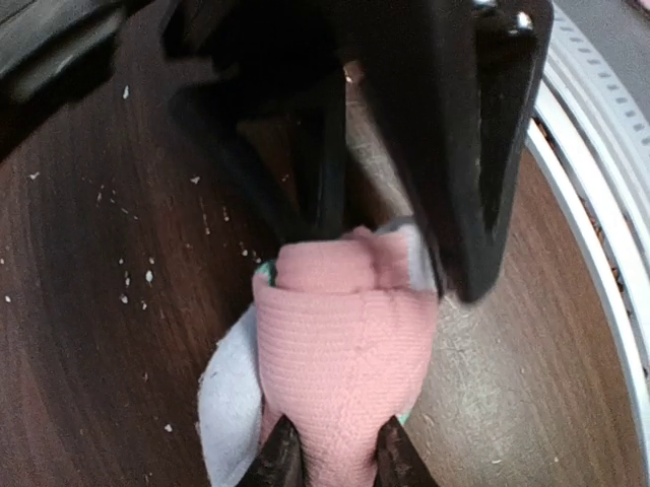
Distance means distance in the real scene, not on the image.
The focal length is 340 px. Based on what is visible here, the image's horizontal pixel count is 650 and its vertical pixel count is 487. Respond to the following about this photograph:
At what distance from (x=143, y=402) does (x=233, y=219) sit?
0.083m

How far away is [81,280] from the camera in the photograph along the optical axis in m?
0.123

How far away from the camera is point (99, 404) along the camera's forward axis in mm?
111

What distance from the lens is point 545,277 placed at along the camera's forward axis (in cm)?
13.3

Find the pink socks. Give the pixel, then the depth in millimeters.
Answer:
(345, 346), 78 millimeters

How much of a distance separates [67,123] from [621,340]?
0.317 m

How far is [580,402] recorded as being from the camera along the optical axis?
120 millimetres

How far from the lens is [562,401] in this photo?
0.120 metres

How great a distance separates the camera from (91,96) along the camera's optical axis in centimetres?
14.6

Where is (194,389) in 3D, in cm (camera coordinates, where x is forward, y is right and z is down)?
(11.6, -5.3, 5.1)

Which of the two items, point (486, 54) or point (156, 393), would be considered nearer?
point (486, 54)

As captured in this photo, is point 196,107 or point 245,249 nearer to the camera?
point 196,107

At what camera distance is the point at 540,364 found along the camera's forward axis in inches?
4.87

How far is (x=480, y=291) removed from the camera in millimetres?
74

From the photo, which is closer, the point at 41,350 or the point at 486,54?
the point at 486,54

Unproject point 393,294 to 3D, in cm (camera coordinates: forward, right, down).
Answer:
(8.3, 1.5, 1.0)

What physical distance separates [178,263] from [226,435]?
0.070 metres
